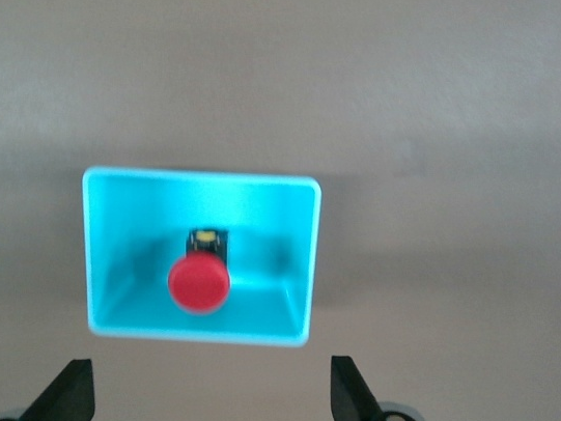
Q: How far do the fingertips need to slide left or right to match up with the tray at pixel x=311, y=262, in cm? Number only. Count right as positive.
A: 5.5
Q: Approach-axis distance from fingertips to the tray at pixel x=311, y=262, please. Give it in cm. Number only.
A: 9.0
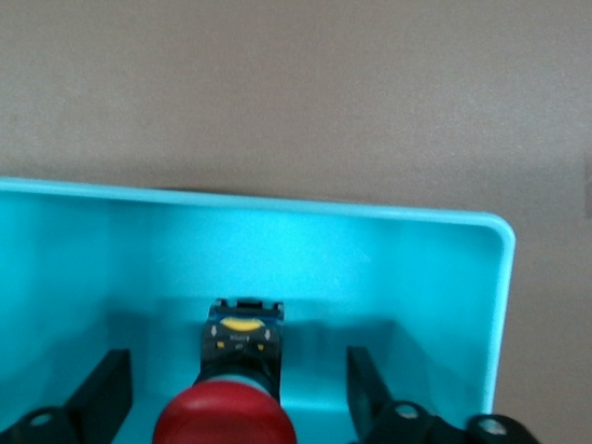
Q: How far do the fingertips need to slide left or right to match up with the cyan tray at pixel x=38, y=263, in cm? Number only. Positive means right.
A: -6.3
